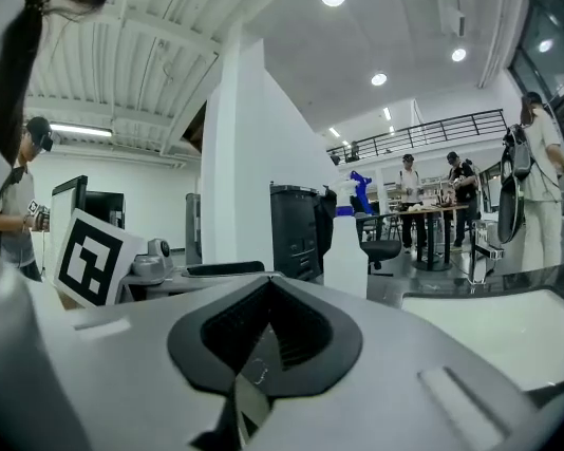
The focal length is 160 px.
Pick the farther one: the spot at pixel (x=224, y=223) or the spot at pixel (x=194, y=166).
a) the spot at pixel (x=194, y=166) b) the spot at pixel (x=224, y=223)

a)

Pick the farther one: the spot at pixel (x=263, y=237) or the spot at pixel (x=337, y=68).
a) the spot at pixel (x=337, y=68) b) the spot at pixel (x=263, y=237)

a)

Pick the farther one: the spot at pixel (x=146, y=173) or the spot at pixel (x=211, y=83).
a) the spot at pixel (x=146, y=173) b) the spot at pixel (x=211, y=83)

a)

How much distance separates the camera from the spot at pixel (x=190, y=227)?
a) 5 ft b) 8 ft

a)

Distance from the spot at pixel (x=146, y=173) to the spot at pixel (x=190, y=227)?
a) 14 ft b) 9 ft

b)

Find the distance between the spot at pixel (x=211, y=83) and the spot at pixel (x=337, y=68).
a) 10 ft b) 15 ft

b)

